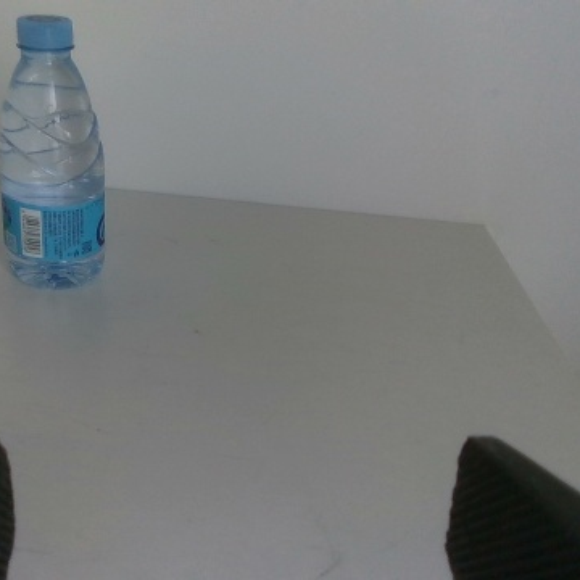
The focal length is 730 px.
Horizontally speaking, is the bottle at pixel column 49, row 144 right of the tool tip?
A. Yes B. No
B

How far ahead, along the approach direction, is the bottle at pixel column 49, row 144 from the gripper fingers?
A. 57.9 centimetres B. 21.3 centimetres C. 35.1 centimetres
C

